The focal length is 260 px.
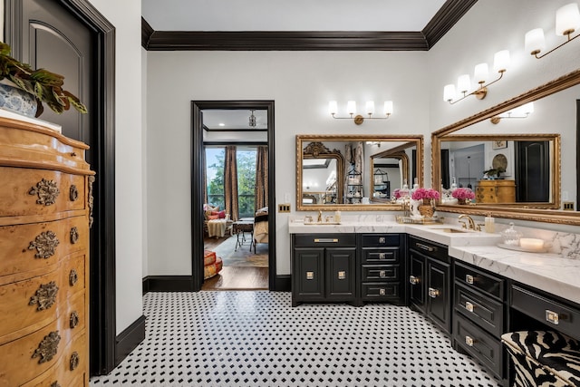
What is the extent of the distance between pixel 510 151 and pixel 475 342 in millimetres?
1553

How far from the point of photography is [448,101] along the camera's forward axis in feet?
9.73

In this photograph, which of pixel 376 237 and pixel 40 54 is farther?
pixel 376 237

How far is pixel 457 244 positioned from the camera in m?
2.13

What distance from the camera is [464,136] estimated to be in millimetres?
2750

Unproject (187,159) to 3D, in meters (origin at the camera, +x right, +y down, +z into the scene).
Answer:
(-1.30, -0.42, 3.33)

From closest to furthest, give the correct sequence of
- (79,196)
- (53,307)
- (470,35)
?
1. (53,307)
2. (79,196)
3. (470,35)

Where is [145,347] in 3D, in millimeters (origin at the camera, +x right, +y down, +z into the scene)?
(-1172, 1249, 2135)

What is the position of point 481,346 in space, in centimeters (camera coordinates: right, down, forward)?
(132, 106, 181)

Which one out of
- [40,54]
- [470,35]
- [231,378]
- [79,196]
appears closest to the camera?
[79,196]

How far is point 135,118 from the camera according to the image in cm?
219

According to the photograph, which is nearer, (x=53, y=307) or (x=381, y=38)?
(x=53, y=307)

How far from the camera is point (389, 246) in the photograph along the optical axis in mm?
2896

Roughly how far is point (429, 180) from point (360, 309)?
1.81 meters

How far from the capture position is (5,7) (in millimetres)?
1281

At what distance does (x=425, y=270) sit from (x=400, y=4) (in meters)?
2.77

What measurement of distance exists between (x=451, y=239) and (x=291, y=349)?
5.15ft

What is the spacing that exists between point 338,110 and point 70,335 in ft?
10.5

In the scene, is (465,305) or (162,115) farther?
(162,115)

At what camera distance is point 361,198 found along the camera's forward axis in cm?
346

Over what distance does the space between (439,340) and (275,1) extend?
3.58m

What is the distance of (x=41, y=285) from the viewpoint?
945 millimetres

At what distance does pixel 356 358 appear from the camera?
199 centimetres
